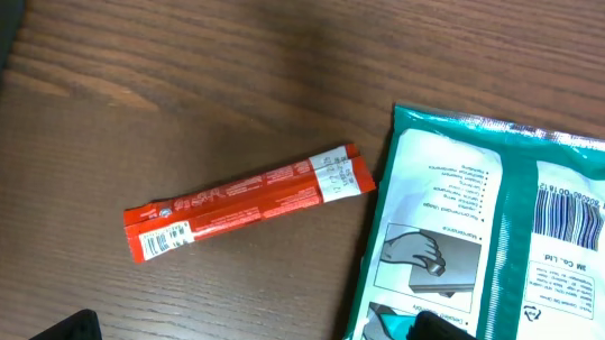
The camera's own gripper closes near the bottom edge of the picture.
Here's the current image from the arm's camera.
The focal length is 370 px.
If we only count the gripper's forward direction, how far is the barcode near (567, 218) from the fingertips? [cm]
Roughly 10.8 cm ahead of the tips.
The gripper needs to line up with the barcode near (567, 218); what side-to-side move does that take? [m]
From here, 0.178 m to the right.
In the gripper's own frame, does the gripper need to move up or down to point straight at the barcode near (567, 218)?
Move down.
